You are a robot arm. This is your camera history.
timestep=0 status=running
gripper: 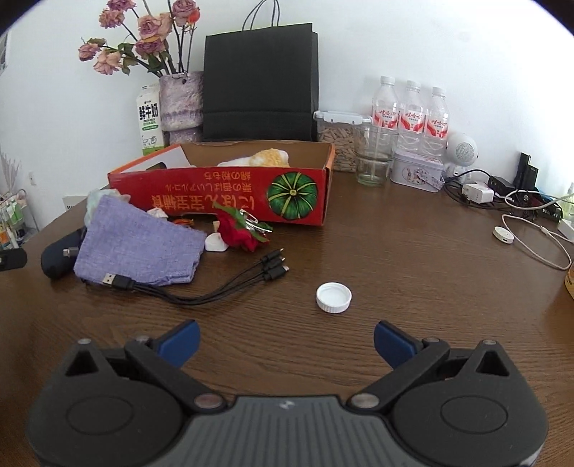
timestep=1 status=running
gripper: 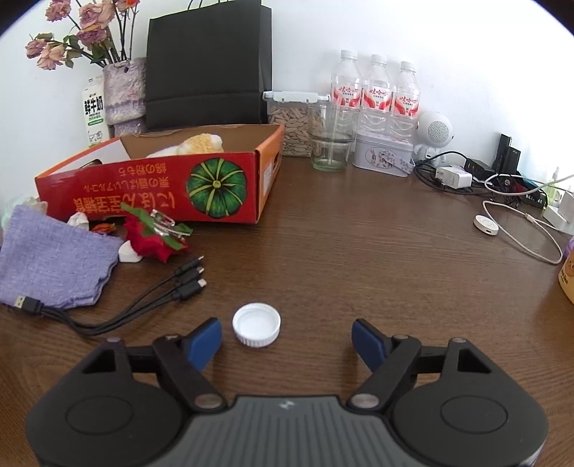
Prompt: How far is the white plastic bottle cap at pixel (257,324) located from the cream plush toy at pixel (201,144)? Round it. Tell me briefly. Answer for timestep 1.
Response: ~22 cm

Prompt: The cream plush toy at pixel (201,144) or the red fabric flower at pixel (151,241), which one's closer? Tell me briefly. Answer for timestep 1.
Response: The red fabric flower is the nearer one.

